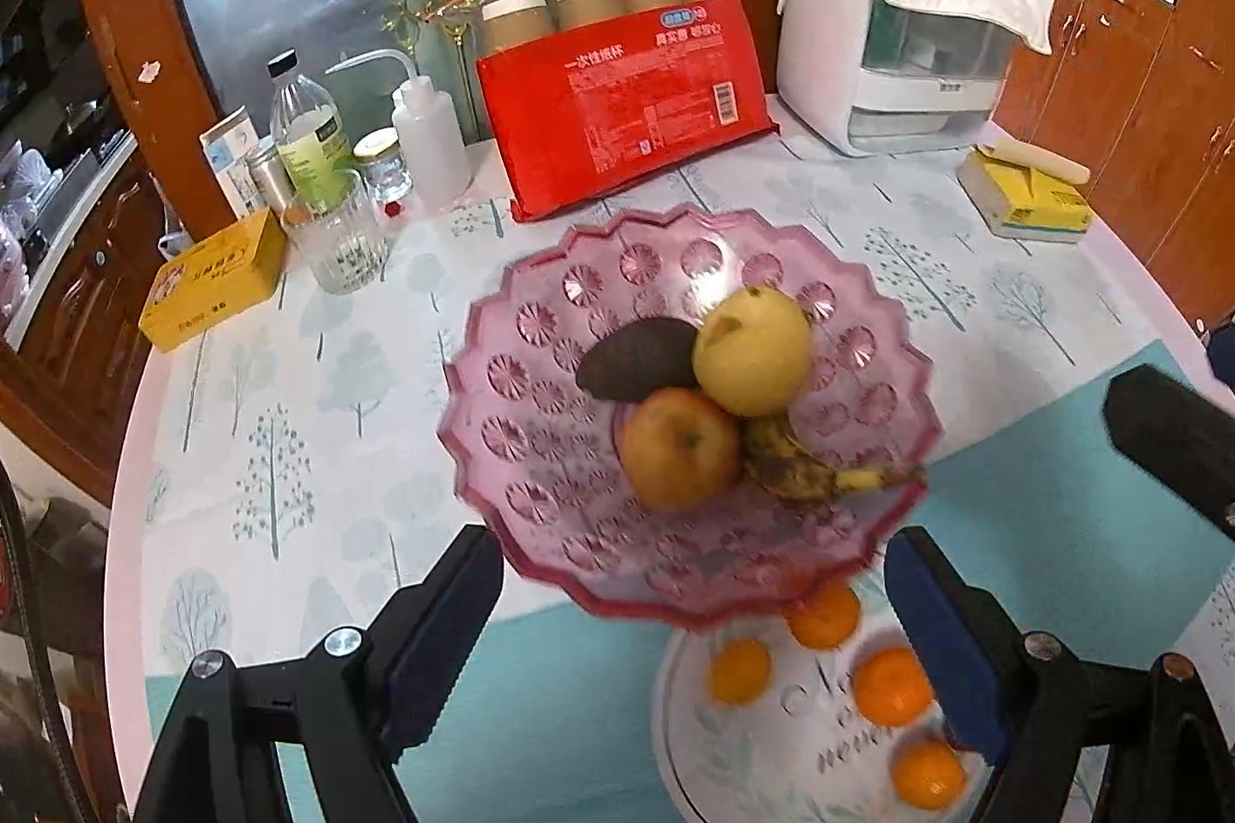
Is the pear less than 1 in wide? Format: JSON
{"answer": false}
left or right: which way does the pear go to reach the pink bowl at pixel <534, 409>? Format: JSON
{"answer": "left"}
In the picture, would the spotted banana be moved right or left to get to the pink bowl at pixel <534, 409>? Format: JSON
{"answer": "left"}
